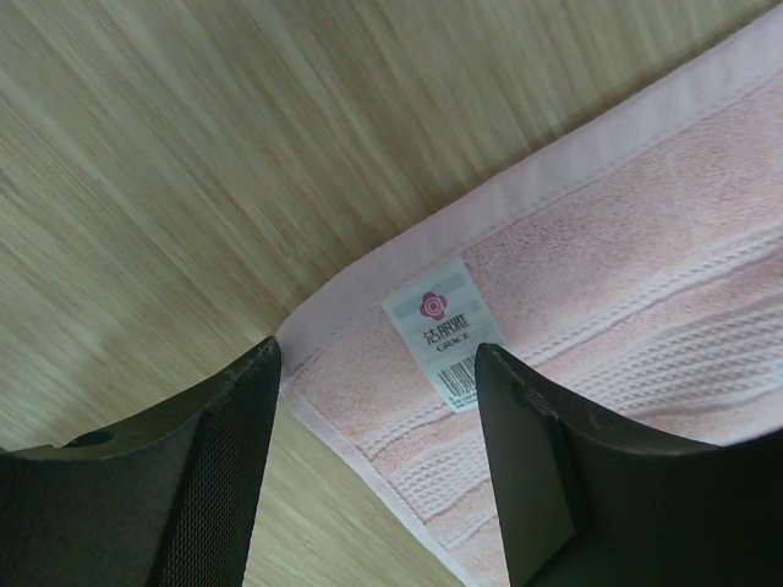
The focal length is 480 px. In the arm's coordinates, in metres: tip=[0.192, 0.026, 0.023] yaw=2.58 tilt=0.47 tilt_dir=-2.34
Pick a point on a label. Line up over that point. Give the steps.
Label: at (445, 329)
Going straight down, the gripper lands at: (377, 332)
Error right in the picture ~ 0.023 m
Error up in the picture ~ 0.000 m
Picture right, in the arm's axes = (cos(yaw), sin(yaw)) = (cos(2.58), sin(2.58)) = (-0.846, 0.533)
Picture up, in the arm's axes = (-sin(yaw), cos(yaw)) = (-0.533, -0.846)
Move = error right * picture right + error up * picture up = 0.023 * (-0.846, 0.533) + 0.000 * (-0.533, -0.846) = (-0.019, 0.012) m
New position = tip + move = (0.192, 0.026) + (-0.019, 0.012) = (0.173, 0.038) m
Distance to move = sqrt((-0.019)**2 + 0.012**2) = 0.022 m
Lined up before moving (within 0.02 m)? 0.022 >= 0.02, so no
